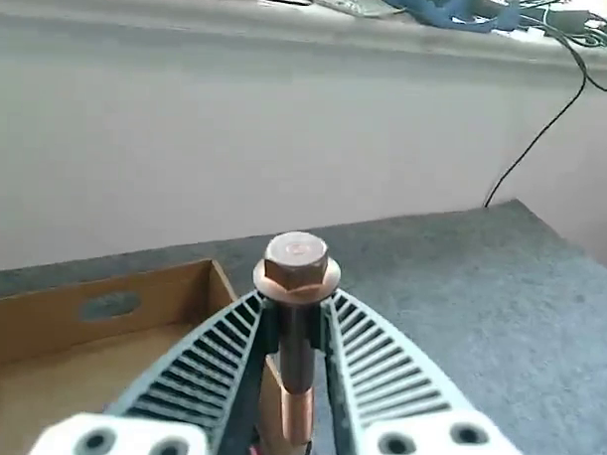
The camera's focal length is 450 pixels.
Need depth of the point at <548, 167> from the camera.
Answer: 73.3 centimeters
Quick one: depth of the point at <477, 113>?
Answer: 59.0 centimeters
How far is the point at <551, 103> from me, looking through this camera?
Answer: 64.6 centimeters
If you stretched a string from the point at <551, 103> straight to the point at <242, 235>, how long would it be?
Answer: 48.4 centimeters
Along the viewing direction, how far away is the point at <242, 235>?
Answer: 53.3 centimeters
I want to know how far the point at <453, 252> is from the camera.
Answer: 59.1 centimeters
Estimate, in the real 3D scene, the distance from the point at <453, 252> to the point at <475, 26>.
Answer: 27.3 centimeters
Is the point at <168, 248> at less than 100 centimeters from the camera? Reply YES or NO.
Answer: YES
